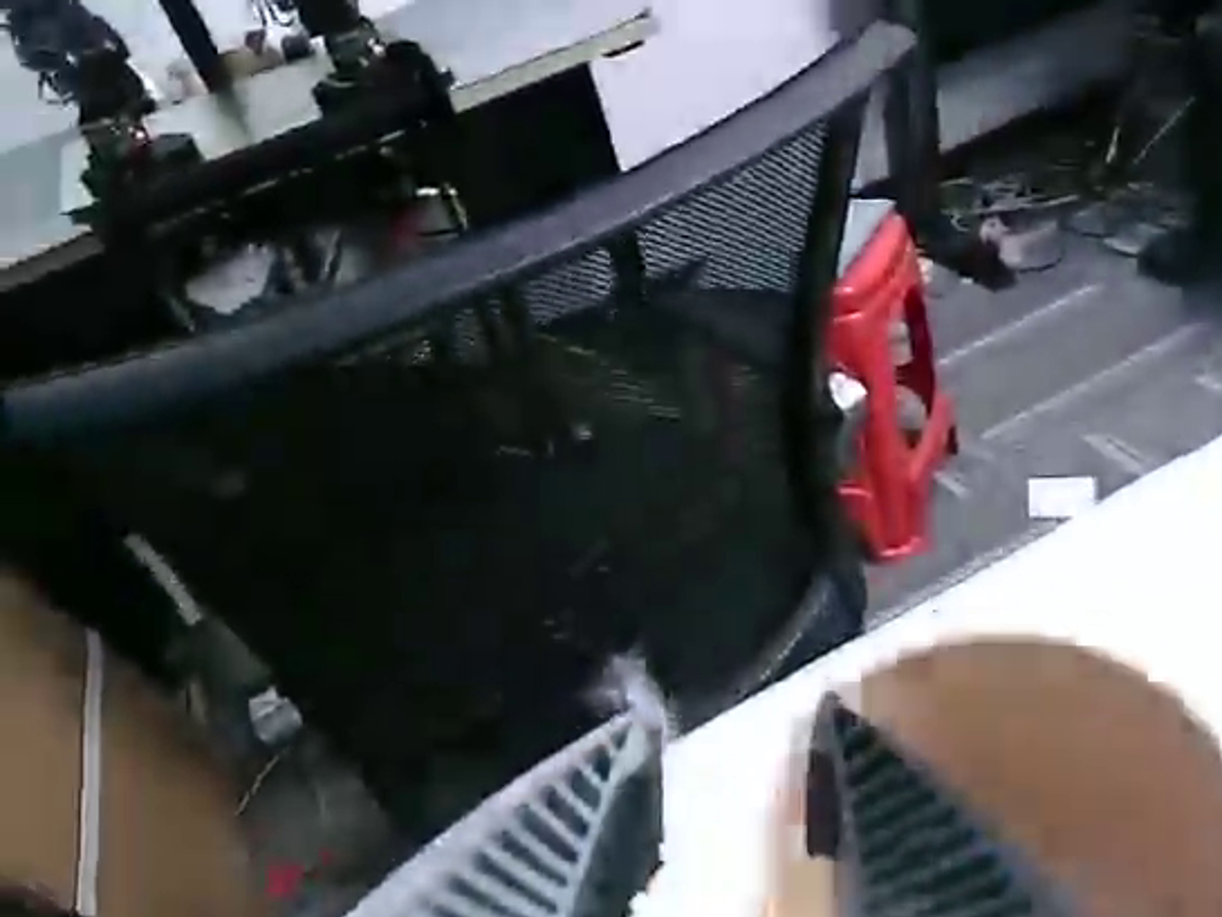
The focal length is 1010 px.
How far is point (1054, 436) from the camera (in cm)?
164.6
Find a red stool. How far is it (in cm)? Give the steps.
Position in the image: (886, 371)
Edges: (877, 226), (904, 557)
Size in pixels = sqrt((904 - 877)^2 + (557 - 226)^2) = 332 px
Physical size ≈ 46.7 cm
Distance from the camera = focal length * physical size / size in pixels = 1010 * 46.7 / 332 = 142.1 cm
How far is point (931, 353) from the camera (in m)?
1.58
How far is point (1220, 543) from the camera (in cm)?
47.1
